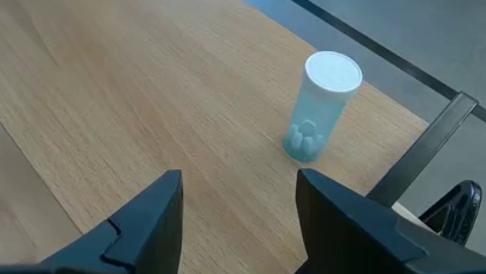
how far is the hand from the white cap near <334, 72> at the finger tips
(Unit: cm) 9.0 cm.
